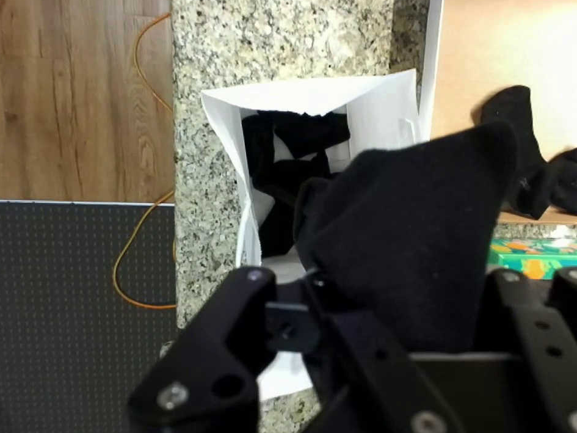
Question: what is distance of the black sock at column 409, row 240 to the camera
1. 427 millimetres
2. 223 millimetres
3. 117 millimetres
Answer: 3

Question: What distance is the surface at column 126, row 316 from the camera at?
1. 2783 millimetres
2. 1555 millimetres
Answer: 2

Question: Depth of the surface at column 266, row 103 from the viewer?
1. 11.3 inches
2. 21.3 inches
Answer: 1

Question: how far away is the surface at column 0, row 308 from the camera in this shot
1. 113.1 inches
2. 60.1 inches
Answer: 2

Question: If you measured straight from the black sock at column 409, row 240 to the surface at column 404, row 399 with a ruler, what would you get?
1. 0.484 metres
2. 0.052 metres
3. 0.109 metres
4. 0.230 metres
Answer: 2

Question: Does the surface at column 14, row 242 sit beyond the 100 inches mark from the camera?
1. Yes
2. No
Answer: 2

